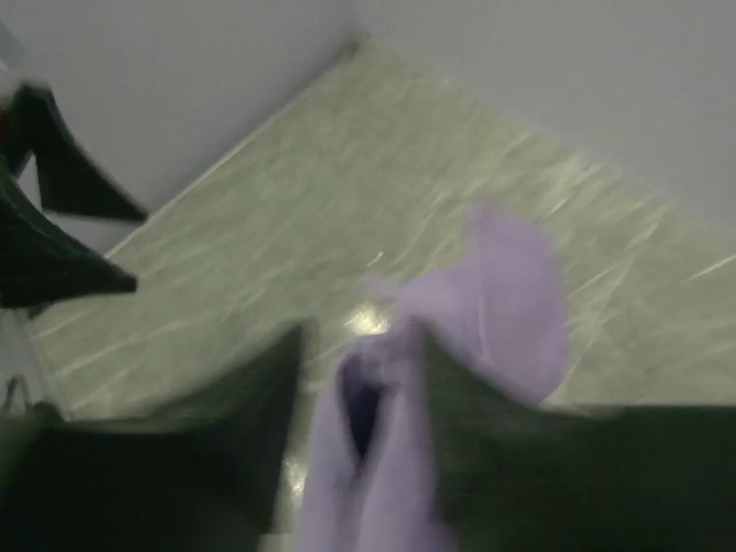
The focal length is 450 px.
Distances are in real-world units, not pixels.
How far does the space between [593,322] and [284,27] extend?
628 mm

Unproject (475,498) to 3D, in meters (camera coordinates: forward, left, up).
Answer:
(0.057, -0.013, -0.029)

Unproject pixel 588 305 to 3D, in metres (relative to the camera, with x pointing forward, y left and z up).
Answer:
(0.489, -0.229, -0.034)

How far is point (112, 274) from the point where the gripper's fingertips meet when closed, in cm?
24.5

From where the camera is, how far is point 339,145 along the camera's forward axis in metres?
0.682

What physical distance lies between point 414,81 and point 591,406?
52.8cm

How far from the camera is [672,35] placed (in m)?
0.395

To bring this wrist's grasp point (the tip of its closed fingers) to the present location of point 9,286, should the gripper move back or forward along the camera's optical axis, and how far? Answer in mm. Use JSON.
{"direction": "forward", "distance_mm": 130}

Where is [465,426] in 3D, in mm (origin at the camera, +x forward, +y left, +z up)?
(67, -13, -23)

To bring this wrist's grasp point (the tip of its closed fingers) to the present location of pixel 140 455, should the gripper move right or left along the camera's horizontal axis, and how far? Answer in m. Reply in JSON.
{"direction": "left", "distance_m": 0.019}

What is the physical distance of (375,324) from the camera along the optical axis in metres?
0.536

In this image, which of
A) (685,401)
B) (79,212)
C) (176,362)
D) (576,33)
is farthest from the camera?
(176,362)

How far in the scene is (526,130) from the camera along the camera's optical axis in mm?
614

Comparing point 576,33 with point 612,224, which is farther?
point 612,224

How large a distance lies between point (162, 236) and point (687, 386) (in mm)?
696

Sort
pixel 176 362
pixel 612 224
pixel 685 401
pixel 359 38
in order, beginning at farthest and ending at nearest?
pixel 359 38 > pixel 176 362 > pixel 612 224 > pixel 685 401

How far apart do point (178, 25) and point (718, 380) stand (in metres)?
0.765

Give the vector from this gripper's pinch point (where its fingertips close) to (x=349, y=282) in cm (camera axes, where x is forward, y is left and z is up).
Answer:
(42.3, 3.0, 0.8)

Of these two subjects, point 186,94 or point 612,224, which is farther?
point 186,94

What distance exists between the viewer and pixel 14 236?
0.873 ft

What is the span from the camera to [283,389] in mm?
101

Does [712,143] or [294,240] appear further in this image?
[294,240]

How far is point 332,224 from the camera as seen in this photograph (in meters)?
0.618

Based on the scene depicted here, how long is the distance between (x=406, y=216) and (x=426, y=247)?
56 millimetres

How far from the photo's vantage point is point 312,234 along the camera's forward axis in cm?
62.0

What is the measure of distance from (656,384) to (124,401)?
61.4cm

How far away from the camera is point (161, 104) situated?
0.656m
